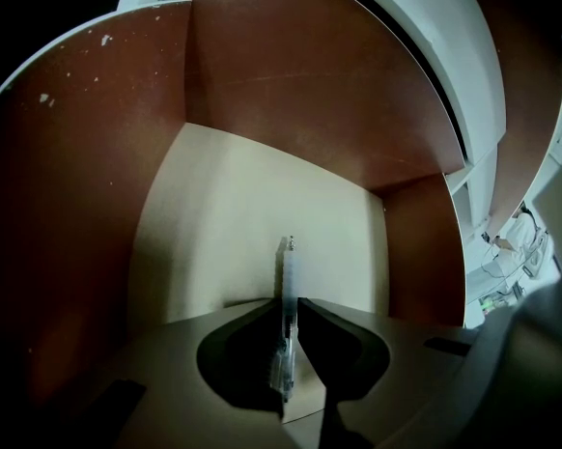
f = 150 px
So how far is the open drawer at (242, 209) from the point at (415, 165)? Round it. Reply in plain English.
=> The open drawer at (242, 209) and the point at (415, 165) are 19 cm apart.
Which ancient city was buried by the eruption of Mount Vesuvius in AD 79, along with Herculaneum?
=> Pompeii
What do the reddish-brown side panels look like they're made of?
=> Wood or a wood-like board
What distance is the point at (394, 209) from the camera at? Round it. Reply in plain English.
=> The point at (394, 209) sits 18 cm from the camera.
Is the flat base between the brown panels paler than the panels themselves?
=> Yes, the base is a cream colour, lighter than the brown panels.
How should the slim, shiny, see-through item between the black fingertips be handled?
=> Hold it gently but securely around its middle, without squeezing hard, in case it bends or cracks.
